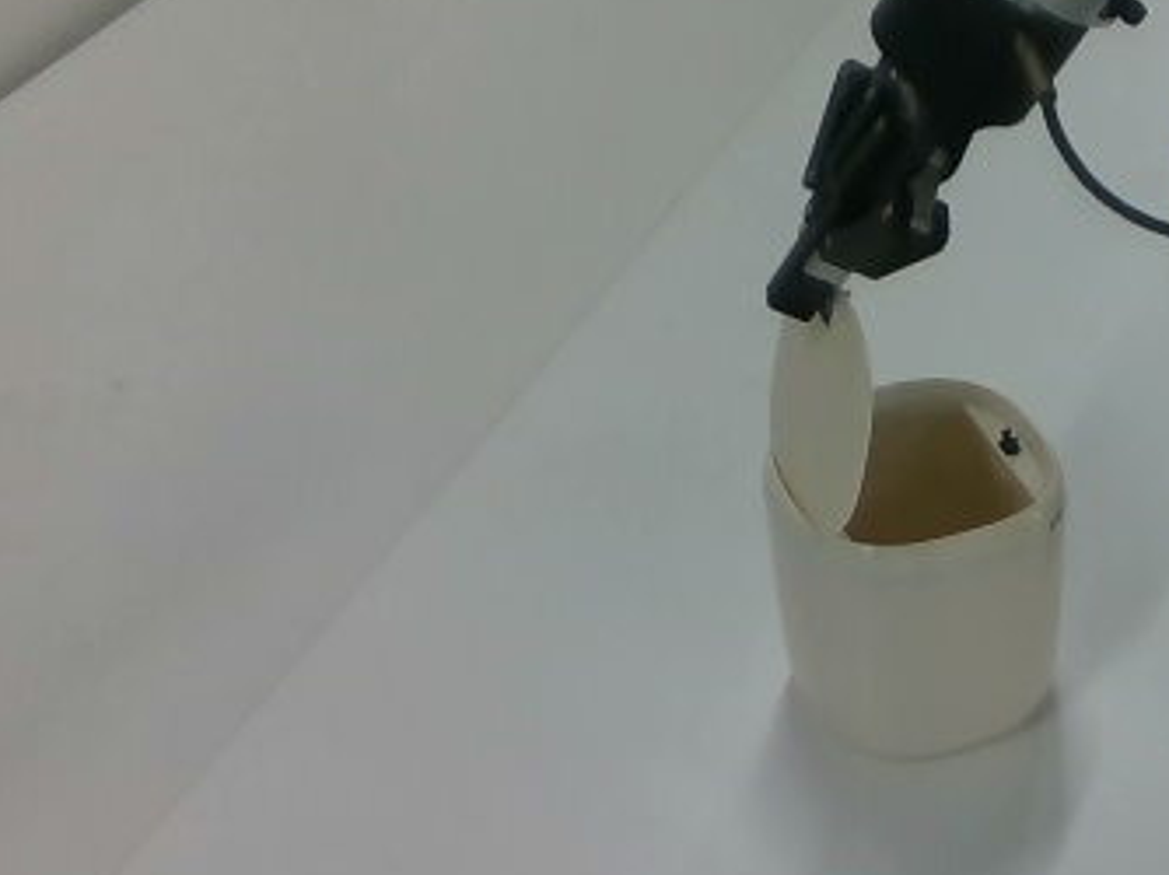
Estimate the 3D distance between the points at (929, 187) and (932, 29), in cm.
6.1
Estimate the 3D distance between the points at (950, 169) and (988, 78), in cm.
4.0
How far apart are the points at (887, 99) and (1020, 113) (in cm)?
6.0
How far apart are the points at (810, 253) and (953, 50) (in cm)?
12.1
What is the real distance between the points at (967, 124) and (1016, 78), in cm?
2.6
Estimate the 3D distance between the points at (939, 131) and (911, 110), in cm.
2.1
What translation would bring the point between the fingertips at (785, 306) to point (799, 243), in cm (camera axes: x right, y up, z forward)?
0.6, 2.5, -1.9
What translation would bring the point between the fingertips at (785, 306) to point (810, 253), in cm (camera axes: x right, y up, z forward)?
1.1, 2.0, -2.5
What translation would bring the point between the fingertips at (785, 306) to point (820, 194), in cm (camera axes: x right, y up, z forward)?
1.5, 4.5, -2.5
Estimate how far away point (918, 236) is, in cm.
82.4
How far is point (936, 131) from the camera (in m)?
0.822
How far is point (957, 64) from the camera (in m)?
0.808
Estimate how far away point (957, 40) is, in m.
0.803
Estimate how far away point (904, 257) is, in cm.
84.1
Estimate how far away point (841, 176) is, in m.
0.862
